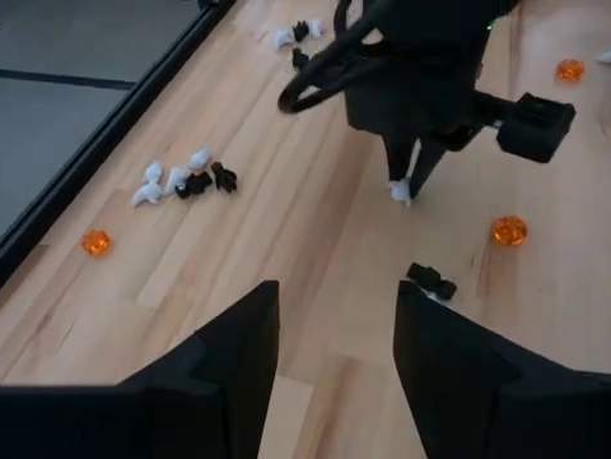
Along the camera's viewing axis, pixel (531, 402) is 0.05 metres out.
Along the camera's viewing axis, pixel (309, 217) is 0.35 metres out.
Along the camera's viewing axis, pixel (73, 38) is 2.57 metres out.
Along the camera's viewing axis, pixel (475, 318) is 0.28 metres out.
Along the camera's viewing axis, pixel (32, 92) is 2.25 metres out.
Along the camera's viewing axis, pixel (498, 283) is 0.29 metres out.
